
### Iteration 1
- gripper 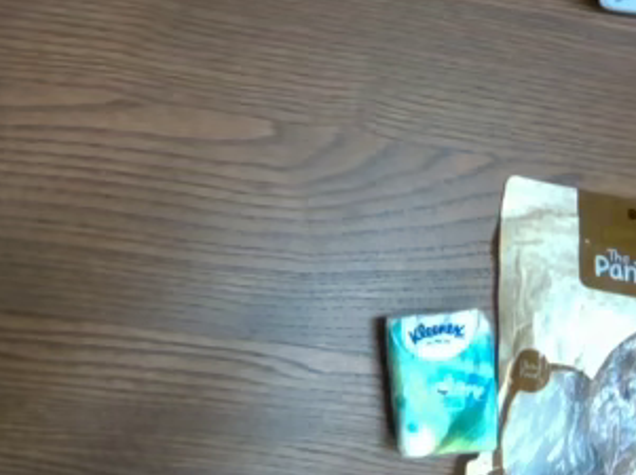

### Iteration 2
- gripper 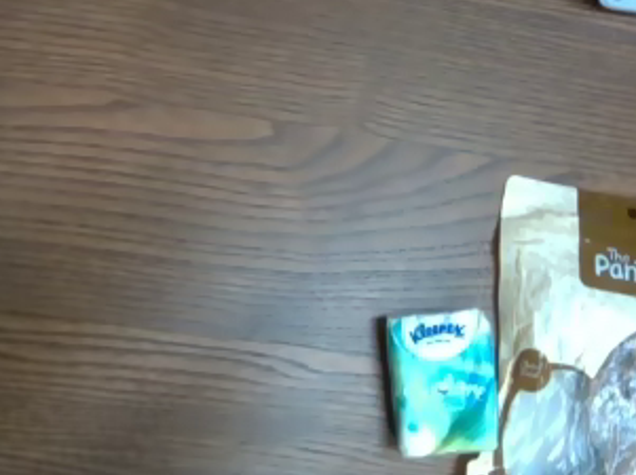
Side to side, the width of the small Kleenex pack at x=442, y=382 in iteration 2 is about 5.8 centimetres.
